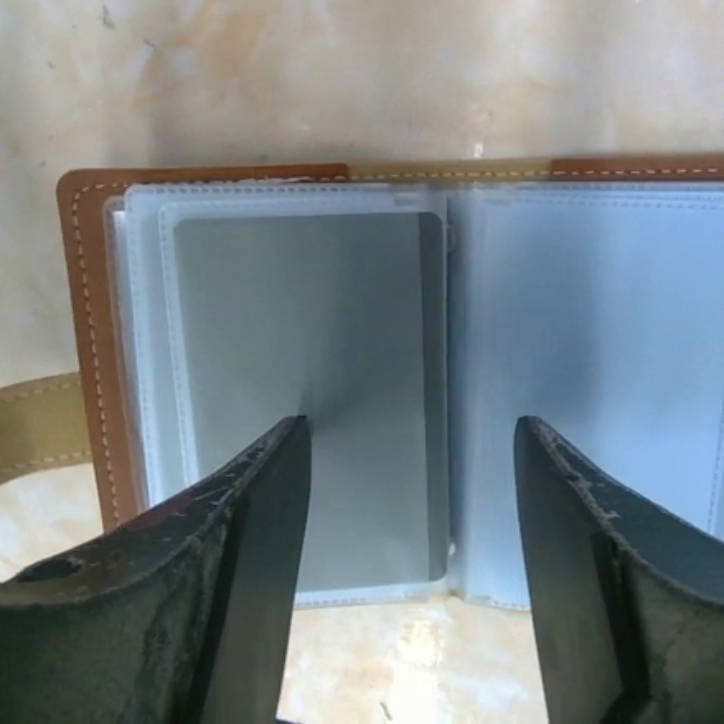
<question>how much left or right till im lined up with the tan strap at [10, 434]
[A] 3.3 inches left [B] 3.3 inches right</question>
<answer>A</answer>
